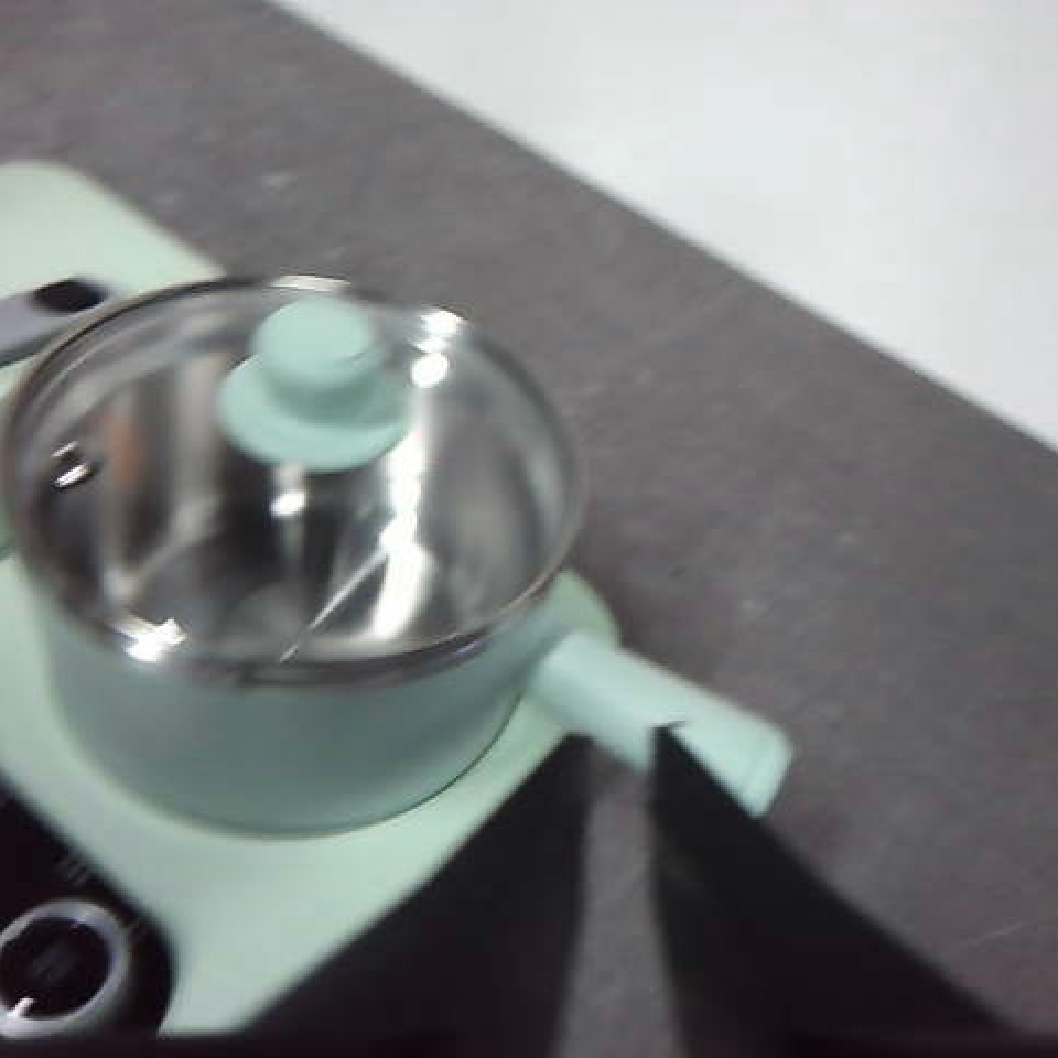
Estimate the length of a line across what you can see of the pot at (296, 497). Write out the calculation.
Physical size ≈ 16.8 cm
Opposite edges: (380, 297), (403, 808)
Size in pixels = sqrt((403 - 380)^2 + (808 - 297)^2) = 512 px
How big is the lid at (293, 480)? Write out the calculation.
Physical size ≈ 15.3 cm
Opposite edges: (3, 480), (576, 480)
Size in pixels = 576 - 3 = 573 px
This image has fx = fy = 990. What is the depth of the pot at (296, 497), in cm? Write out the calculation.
Distance = focal length * physical size / size in pixels = 990 * 16.8 / 512 = 32.5 cm
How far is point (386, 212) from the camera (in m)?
0.65
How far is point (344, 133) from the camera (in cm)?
70.9
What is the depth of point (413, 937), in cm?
7.7
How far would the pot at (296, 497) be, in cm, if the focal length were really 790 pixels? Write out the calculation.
Distance = focal length * physical size / size in pixels = 790 * 16.8 / 512 = 25.9 cm
